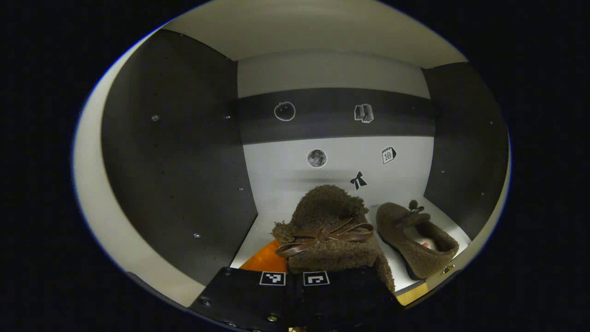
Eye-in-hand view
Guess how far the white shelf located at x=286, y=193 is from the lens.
~325mm

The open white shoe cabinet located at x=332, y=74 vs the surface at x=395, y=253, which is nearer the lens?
The surface at x=395, y=253

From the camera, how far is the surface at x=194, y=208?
~138mm

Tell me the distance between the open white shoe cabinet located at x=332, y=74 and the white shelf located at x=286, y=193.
~313mm

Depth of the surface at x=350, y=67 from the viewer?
~229mm

